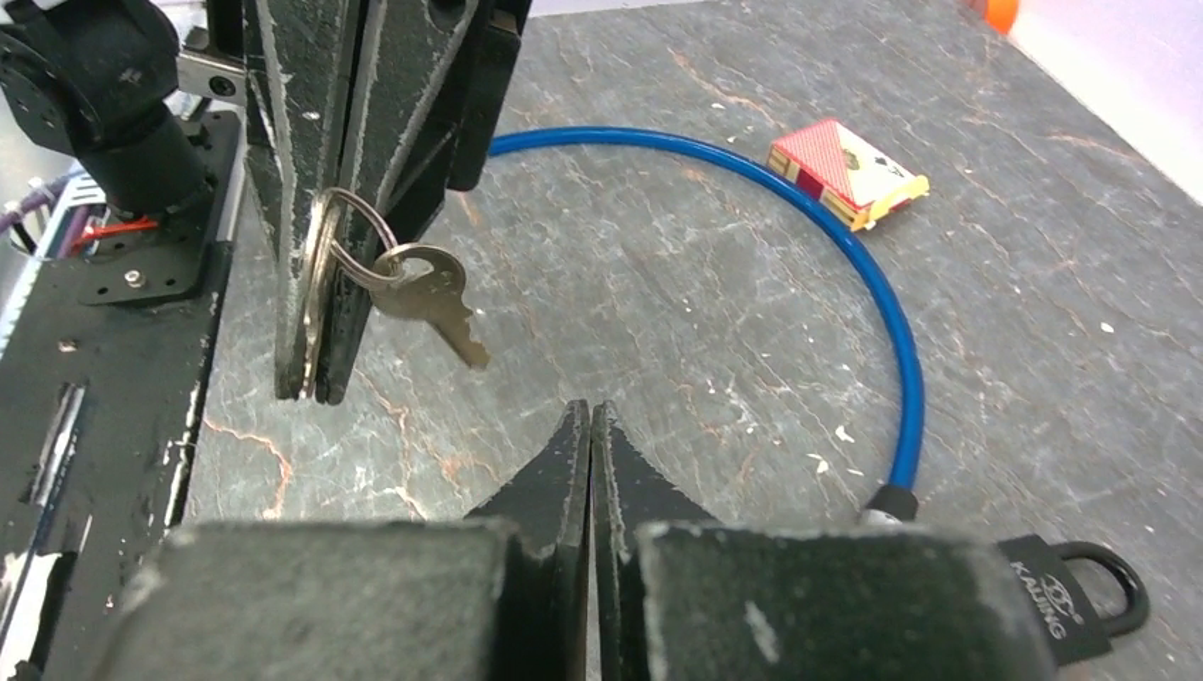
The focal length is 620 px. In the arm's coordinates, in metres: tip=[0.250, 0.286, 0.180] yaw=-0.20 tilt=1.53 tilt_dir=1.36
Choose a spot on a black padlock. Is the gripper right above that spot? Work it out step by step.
Black padlock: at (1057, 605)
Spot straight below the gripper: (580, 596)
Error right in the picture ≈ 0.207 m
Error up in the picture ≈ -0.011 m
Picture right, in the arm's axes = (cos(yaw), sin(yaw)) = (cos(-0.20), sin(-0.20)) = (0.980, -0.199)
Picture up, in the arm's axes = (-sin(yaw), cos(yaw)) = (0.199, 0.980)
Move = error right × picture right + error up × picture up = 0.207 × (0.980, -0.199) + (-0.011) × (0.199, 0.980) = (0.201, -0.052) m
Target = tip + move = (0.250, 0.286) + (0.201, -0.052) = (0.451, 0.234) m
Length of the move = √(0.201² + (-0.052)²) = 0.208 m
Lined up (within 0.02 m)? 0.208 ≥ 0.02, so no
